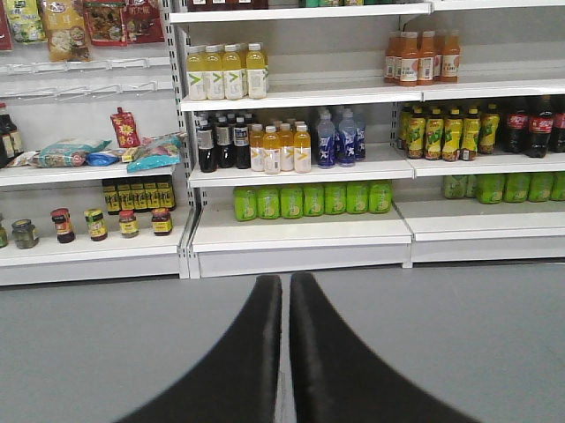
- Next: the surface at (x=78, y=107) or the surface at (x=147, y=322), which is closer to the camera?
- the surface at (x=147, y=322)
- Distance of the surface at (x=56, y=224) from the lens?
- 1.80 m
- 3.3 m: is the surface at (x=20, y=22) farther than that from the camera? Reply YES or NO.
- NO
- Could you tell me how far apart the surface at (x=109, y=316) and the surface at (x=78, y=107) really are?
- 0.91 m
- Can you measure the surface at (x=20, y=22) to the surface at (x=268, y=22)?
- 0.99 m
